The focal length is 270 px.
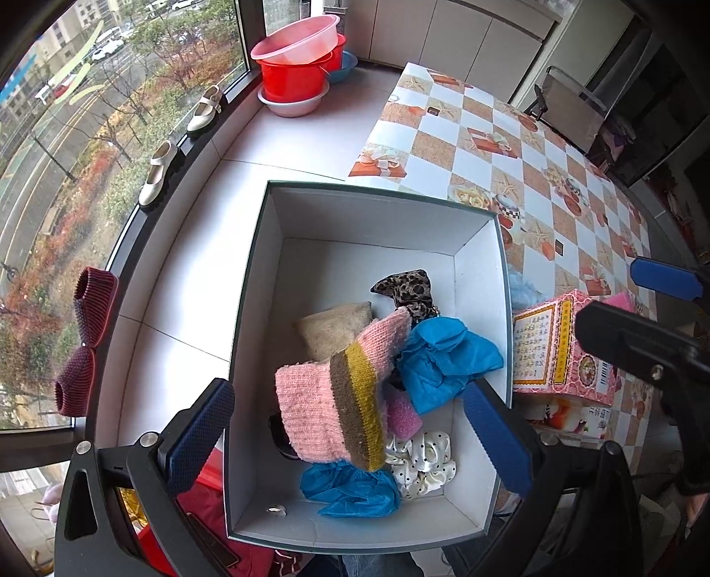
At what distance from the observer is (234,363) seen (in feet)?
0.53

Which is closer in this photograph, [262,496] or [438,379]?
[438,379]

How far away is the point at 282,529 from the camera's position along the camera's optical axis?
0.497 ft

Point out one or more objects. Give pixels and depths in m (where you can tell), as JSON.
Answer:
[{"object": "polka-dot scrunchie", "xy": [422, 465], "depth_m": 0.197}, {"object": "white box", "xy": [262, 310]}]

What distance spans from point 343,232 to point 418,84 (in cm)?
38.7

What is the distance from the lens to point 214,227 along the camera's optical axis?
0.87 metres

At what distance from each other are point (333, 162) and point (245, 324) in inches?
38.35

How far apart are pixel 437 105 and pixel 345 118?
85.2 cm

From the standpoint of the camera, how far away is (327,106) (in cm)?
105.4

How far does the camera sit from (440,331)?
171 millimetres

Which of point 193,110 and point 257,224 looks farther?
point 193,110

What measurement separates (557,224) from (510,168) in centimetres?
12.1

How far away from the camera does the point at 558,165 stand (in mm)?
374

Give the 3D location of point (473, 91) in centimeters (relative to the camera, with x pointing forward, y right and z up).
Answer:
(39.2, 25.9, 43.9)

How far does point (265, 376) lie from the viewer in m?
0.25

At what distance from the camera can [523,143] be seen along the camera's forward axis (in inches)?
14.76

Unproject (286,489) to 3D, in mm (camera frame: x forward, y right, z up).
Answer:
(218, -61, -183)

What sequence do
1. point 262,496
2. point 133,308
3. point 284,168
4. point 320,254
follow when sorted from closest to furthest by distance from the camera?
point 262,496 → point 320,254 → point 133,308 → point 284,168
